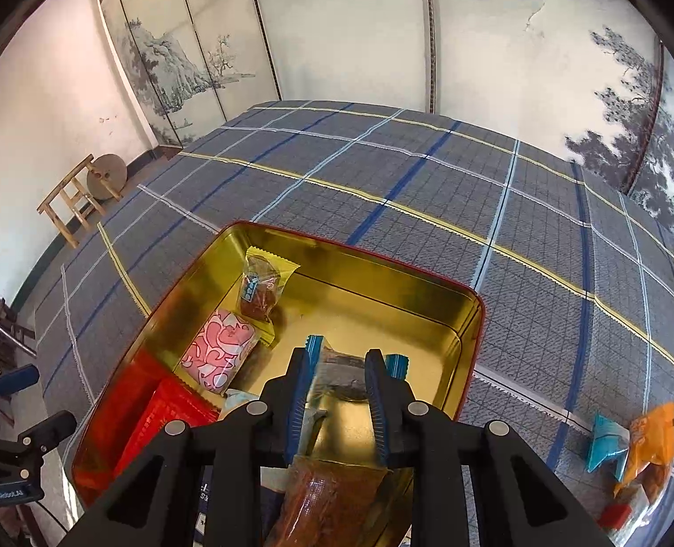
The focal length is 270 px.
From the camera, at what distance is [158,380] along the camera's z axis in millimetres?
154

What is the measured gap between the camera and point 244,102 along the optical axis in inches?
34.80

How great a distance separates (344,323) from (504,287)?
0.127 meters

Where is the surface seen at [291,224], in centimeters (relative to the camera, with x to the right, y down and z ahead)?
(-4.3, -4.7, 25.1)

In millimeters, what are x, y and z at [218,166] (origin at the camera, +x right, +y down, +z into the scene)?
(-178, -164, 363)

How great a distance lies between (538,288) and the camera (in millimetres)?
175

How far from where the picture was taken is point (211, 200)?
0.996ft

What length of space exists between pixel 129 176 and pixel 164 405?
3.130 metres

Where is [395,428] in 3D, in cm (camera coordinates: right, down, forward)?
(1.7, 4.5, 6.9)

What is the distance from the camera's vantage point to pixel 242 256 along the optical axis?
0.654ft

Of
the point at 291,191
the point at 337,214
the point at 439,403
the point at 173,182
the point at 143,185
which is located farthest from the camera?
the point at 143,185

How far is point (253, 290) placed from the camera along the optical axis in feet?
0.554

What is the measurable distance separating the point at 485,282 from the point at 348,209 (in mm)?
140

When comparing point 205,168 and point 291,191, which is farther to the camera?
point 205,168

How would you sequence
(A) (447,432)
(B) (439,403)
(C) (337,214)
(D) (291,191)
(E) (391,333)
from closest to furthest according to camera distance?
(A) (447,432), (B) (439,403), (E) (391,333), (C) (337,214), (D) (291,191)

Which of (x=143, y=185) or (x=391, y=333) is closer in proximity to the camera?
(x=391, y=333)

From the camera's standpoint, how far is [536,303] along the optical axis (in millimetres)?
167

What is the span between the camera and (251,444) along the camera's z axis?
0.062 metres

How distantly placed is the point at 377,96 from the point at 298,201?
0.510m

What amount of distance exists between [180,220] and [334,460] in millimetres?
304

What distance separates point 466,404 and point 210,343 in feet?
0.526

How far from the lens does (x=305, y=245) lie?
0.170m

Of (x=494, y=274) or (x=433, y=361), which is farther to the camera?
(x=494, y=274)
